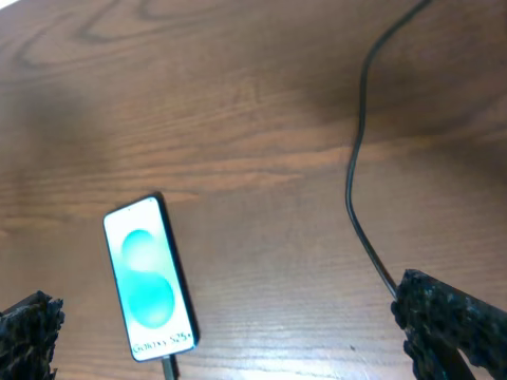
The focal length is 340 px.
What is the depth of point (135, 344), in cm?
34.7
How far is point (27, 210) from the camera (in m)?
0.435
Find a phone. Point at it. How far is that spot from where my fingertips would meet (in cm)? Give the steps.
Where the fingertips would meet: pixel (211, 314), depth ~ 9.5 cm
Phone: pixel (153, 295), depth ~ 34.7 cm
Ahead = object depth - fingertip depth = 34.7 - 9.5 = 25.2 cm
Right of the fingertips ~ -5.9 cm
Down from the fingertips ~ 7.3 cm
Distance = sqrt(ahead**2 + right**2 + down**2) = sqrt(25.2**2 + (-5.9)**2 + 7.3**2) = 26.9 cm
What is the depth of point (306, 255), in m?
0.310
